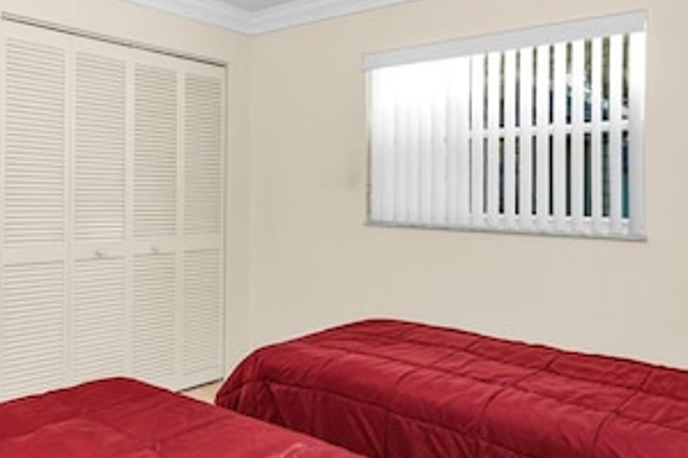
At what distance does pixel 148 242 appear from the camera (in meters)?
3.96

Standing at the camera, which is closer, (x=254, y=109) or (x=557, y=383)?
(x=557, y=383)

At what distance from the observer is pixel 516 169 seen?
3.71 m

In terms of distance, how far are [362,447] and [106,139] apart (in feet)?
7.55

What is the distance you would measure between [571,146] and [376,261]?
3.88 feet

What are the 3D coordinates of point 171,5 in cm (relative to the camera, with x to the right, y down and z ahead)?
(-101, -129, 404)

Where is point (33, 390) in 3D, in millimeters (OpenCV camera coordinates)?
(-1569, 816, 3287)

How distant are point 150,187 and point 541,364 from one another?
2.39 meters

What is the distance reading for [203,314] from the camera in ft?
14.3

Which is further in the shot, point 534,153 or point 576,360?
point 534,153

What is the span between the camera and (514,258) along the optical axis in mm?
3716

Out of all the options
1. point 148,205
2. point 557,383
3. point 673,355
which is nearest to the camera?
point 557,383

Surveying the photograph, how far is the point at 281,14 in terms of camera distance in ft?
14.7

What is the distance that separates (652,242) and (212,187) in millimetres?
2412

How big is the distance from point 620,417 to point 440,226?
1970mm

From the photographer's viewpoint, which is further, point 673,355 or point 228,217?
point 228,217

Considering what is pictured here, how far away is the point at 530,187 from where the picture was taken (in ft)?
12.1

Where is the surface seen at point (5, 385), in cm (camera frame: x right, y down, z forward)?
(-164, 76, 314)

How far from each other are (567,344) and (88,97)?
269 cm

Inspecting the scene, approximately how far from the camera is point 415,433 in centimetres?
218

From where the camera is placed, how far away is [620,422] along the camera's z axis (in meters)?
2.00

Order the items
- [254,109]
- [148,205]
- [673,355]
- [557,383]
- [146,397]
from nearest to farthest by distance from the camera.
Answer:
[146,397] < [557,383] < [673,355] < [148,205] < [254,109]

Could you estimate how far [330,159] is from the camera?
4.34 meters
